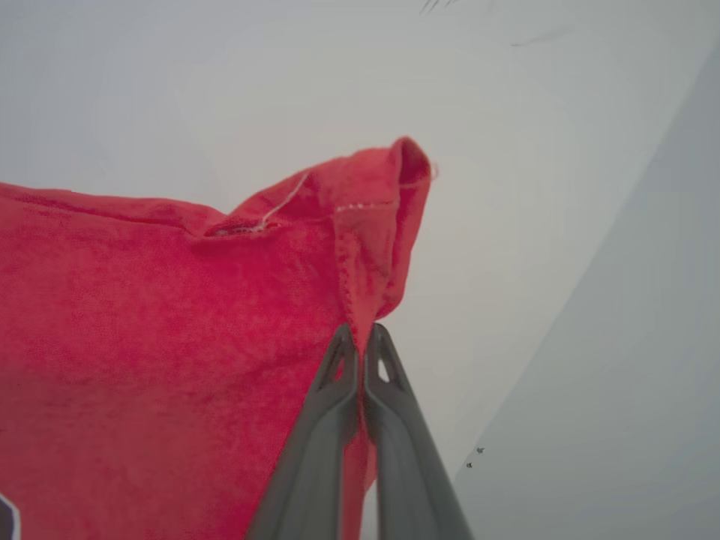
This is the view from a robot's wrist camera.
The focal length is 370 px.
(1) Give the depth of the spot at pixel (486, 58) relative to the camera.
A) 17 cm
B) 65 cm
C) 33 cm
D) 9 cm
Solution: C
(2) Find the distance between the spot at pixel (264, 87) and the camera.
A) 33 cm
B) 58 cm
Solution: A
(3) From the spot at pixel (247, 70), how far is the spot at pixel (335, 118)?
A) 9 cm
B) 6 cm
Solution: A
